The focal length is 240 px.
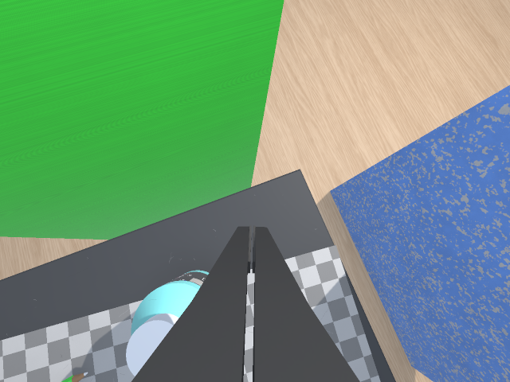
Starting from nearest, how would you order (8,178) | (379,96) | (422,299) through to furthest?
(8,178) → (422,299) → (379,96)

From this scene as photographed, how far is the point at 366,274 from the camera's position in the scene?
956 millimetres

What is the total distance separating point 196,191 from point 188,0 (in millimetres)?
524

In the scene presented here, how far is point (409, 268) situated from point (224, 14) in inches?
31.25

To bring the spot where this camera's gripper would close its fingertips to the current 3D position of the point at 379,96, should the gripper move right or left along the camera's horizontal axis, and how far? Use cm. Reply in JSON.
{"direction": "right", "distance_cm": 60.7}

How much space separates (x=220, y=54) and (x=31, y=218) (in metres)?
0.451

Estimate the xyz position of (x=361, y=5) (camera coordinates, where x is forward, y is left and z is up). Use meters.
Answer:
(1.261, -0.570, 0.998)

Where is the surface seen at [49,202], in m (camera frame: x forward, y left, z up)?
(0.389, 0.340, -0.019)

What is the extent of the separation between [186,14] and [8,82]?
5.77 inches

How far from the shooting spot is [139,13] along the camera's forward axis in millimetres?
169

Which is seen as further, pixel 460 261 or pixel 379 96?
pixel 379 96

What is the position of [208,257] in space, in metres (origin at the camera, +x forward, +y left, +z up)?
(0.254, 0.050, -0.072)

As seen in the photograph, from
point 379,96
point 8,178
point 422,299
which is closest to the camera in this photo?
point 8,178

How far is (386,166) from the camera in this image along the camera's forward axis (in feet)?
2.089

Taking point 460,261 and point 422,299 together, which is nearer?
point 460,261

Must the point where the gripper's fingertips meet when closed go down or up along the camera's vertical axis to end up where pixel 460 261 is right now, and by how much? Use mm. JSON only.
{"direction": "down", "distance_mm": 140}

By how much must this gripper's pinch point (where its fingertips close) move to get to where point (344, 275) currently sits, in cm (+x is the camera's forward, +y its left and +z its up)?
(16.3, -9.9, -7.6)

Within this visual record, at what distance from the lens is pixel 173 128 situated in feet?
1.059

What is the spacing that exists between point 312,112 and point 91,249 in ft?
3.452

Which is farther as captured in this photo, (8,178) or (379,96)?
(379,96)

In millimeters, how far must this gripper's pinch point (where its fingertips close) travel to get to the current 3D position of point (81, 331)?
249

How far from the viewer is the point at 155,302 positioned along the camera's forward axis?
0.154 meters

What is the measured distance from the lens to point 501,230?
41.9cm

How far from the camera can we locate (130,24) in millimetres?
174

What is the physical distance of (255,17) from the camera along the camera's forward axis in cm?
20.8

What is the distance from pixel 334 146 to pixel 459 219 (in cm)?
64.2

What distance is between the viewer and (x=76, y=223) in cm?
53.0
